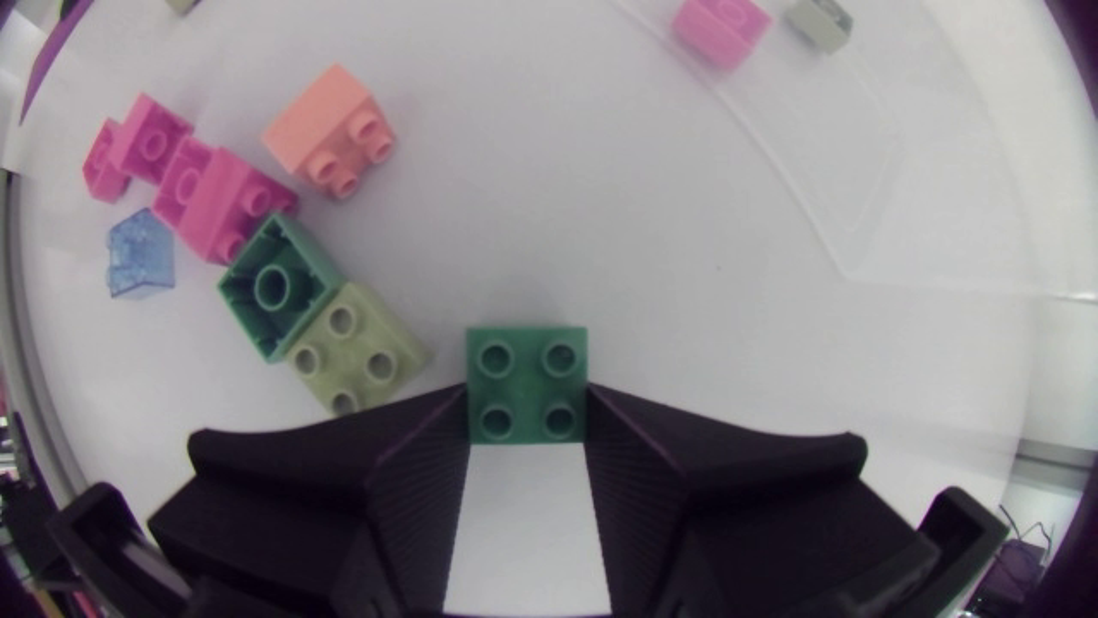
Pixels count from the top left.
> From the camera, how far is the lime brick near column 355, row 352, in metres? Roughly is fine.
0.10 m
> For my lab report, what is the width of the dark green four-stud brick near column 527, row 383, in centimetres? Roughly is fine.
3 cm
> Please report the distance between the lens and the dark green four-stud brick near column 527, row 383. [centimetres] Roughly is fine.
10 cm
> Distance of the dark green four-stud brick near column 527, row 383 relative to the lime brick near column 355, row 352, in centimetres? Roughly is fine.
5 cm
